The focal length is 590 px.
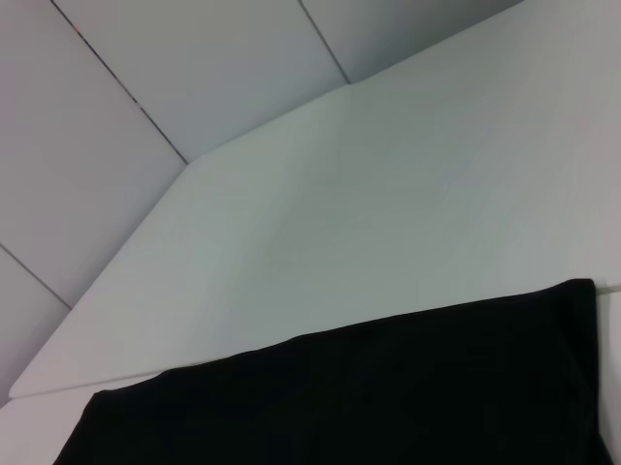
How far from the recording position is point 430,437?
35.6 centimetres

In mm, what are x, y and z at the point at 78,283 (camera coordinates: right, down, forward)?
(-405, 83, 1009)

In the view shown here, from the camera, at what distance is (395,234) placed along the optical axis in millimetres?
560

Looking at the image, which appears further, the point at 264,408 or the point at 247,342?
the point at 247,342

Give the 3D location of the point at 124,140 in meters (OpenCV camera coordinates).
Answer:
(-0.366, -0.180, 1.130)

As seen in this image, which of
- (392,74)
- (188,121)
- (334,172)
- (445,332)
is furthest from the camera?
(188,121)

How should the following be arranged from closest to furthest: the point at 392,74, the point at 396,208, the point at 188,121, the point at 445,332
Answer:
the point at 445,332
the point at 396,208
the point at 392,74
the point at 188,121

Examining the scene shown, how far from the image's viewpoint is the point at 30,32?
1.02m

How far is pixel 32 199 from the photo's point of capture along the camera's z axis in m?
0.97

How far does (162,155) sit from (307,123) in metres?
0.36

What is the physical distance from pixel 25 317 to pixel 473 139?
0.73 meters

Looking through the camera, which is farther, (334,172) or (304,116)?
(304,116)

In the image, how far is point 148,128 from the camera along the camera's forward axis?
1.18 m

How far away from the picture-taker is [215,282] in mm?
714

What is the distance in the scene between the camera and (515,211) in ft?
1.57

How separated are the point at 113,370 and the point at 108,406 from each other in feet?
0.25

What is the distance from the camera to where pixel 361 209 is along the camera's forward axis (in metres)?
0.64

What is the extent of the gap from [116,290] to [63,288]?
145mm

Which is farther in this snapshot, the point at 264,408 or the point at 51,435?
the point at 51,435

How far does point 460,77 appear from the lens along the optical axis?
75.5 centimetres

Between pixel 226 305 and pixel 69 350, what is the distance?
12.48 inches

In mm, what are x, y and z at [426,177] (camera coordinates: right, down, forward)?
(114, -59, 609)

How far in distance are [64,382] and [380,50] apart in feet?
2.27
